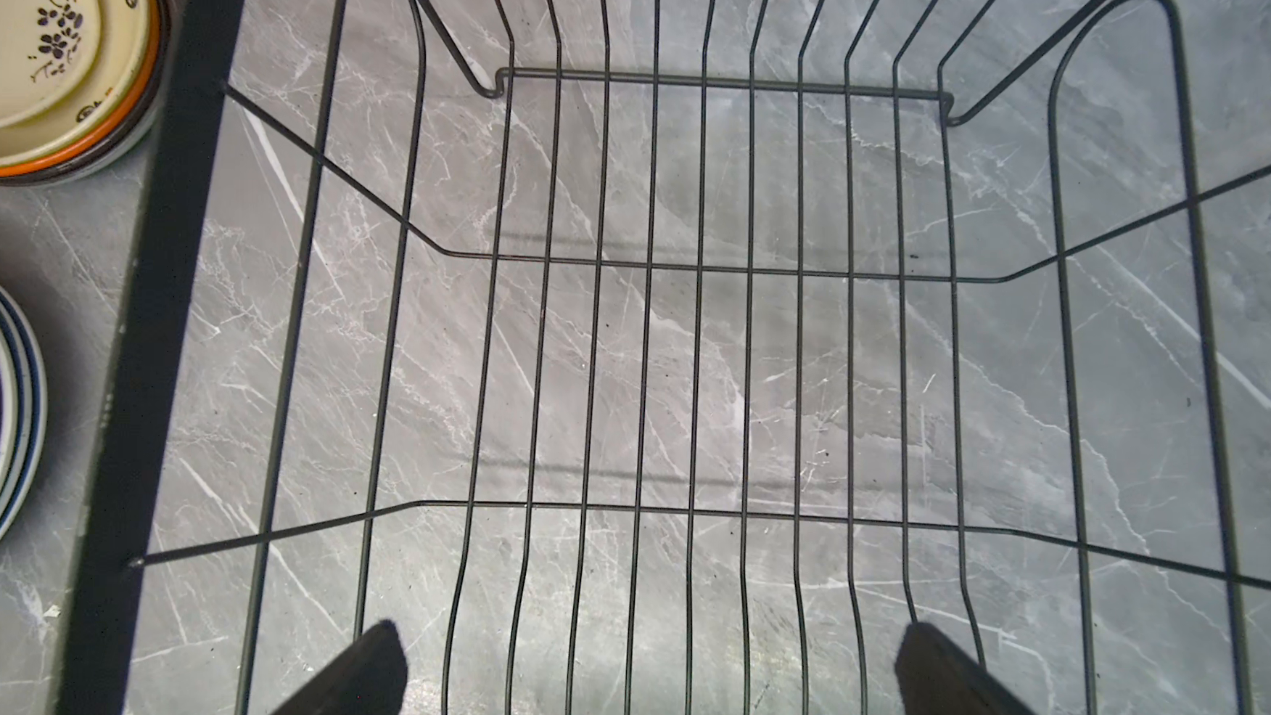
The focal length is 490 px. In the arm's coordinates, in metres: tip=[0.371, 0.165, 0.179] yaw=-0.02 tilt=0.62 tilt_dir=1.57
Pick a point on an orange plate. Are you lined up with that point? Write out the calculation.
Orange plate: pixel (112, 121)
Where the gripper would land if lowered straight down: (656, 525)
Gap right in the picture ≈ -0.293 m
Gap up in the picture ≈ 0.201 m
Picture right, in the arm's axes = (cos(yaw), sin(yaw)) = (cos(-0.02), sin(-0.02)) = (1.000, -0.020)
Picture up, in the arm's axes = (-sin(yaw), cos(yaw)) = (0.020, 1.000)
Move = gap right * picture right + gap up * picture up = -0.293 * (1.000, -0.020) + 0.201 * (0.020, 1.000) = (-0.289, 0.207) m
New position = tip + move = (0.371, 0.165) + (-0.289, 0.207) = (0.082, 0.372) m
Distance to move = sqrt((-0.289)^2 + 0.207^2) = 0.355 m
Lined up (within 0.02 m)? 0.355 >= 0.02, so no
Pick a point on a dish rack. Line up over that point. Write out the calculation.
Dish rack: pixel (117, 557)
Where the gripper would land if lowered straight down: (656, 525)
Gap right in the picture ≈ -0.124 m
Gap up in the picture ≈ 0.014 m (measured in the arm's xy plane; from this camera angle, the point appears below the landing spot)
Picture right, in the arm's axes = (cos(yaw), sin(yaw)) = (cos(-0.02), sin(-0.02)) = (1.000, -0.020)
Picture up, in the arm's axes = (-sin(yaw), cos(yaw)) = (0.020, 1.000)
Move = gap right * picture right + gap up * picture up = -0.124 * (1.000, -0.020) + 0.014 * (0.020, 1.000) = (-0.124, 0.016) m
New position = tip + move = (0.371, 0.165) + (-0.124, 0.016) = (0.247, 0.181) m
Distance to move = sqrt((-0.124)^2 + 0.016^2) = 0.125 m
Lined up already (within 0.02 m)? 0.125 >= 0.02, so no
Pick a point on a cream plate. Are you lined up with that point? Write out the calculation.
Cream plate: pixel (112, 79)
Where the gripper would land if lowered straight down: (656, 525)
Gap right in the picture ≈ -0.303 m
Gap up in the picture ≈ 0.228 m
Picture right, in the arm's axes = (cos(yaw), sin(yaw)) = (cos(-0.02), sin(-0.02)) = (1.000, -0.020)
Picture up, in the arm's axes = (-sin(yaw), cos(yaw)) = (0.020, 1.000)
Move = gap right * picture right + gap up * picture up = -0.303 * (1.000, -0.020) + 0.228 * (0.020, 1.000) = (-0.298, 0.234) m
New position = tip + move = (0.371, 0.165) + (-0.298, 0.234) = (0.073, 0.399) m
Distance to move = sqrt((-0.298)^2 + 0.234^2) = 0.379 m
Lined up (within 0.02 m)? 0.379 >= 0.02, so no
